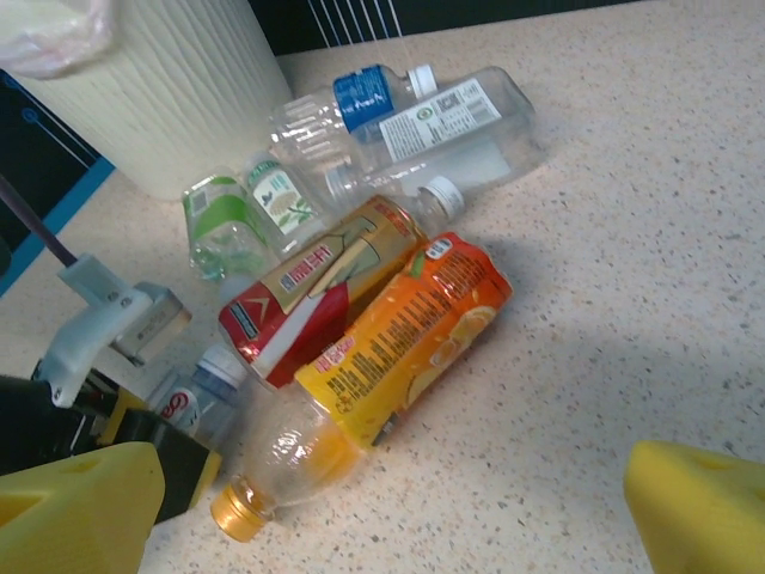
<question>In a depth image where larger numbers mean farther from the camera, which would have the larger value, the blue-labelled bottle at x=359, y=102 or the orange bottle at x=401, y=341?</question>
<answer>The blue-labelled bottle.</answer>
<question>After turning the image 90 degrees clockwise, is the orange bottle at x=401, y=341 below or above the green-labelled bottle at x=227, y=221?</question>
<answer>Below.</answer>
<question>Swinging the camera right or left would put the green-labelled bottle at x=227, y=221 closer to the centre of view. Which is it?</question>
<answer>Left.</answer>
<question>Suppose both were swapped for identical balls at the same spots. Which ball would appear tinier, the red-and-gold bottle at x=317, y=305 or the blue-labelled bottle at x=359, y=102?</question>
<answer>The blue-labelled bottle.</answer>
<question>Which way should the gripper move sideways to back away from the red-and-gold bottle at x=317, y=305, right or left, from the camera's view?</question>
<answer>Right.</answer>
